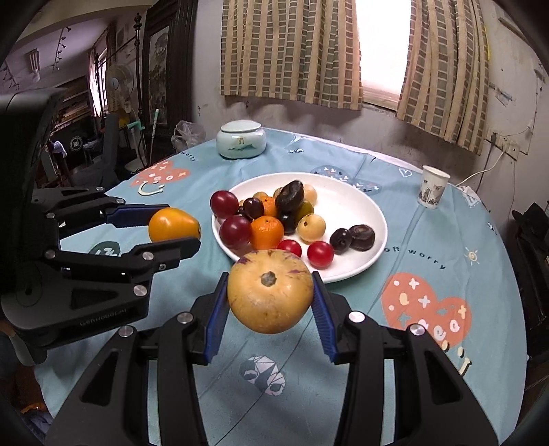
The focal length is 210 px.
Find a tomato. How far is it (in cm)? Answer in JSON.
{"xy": [319, 253], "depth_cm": 24.2}
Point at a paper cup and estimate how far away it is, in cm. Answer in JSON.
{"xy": [433, 180], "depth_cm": 34.5}
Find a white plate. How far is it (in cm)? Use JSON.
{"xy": [342, 205], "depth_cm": 35.4}
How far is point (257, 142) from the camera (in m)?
0.51
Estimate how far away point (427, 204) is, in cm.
37.7
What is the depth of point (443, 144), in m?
0.74
